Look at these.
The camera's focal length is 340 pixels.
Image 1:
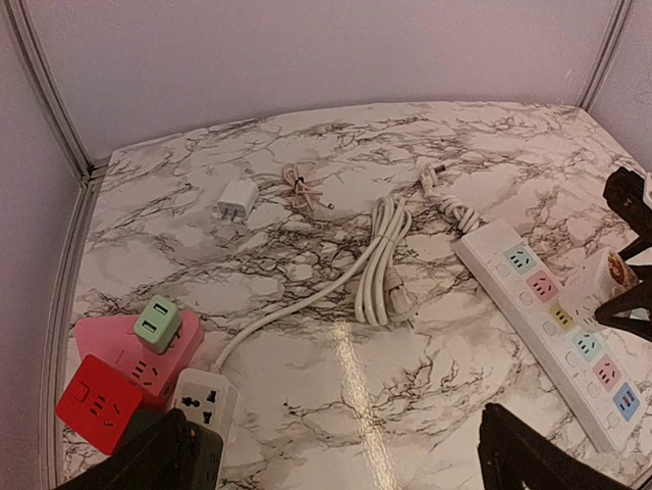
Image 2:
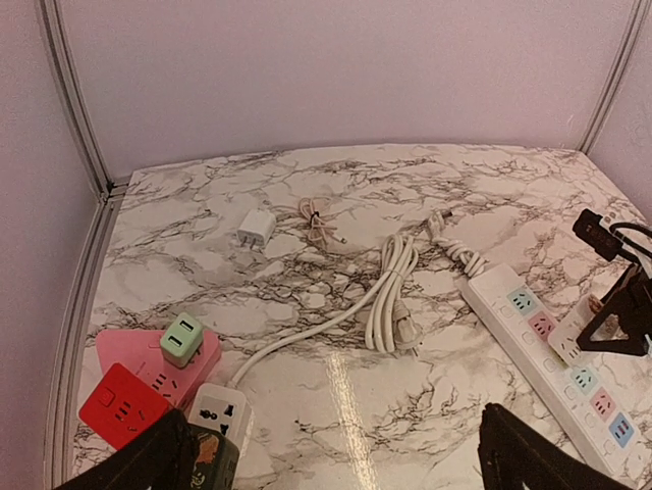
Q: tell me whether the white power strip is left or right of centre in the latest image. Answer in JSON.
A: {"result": "right"}
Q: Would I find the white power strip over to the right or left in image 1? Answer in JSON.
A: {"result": "right"}
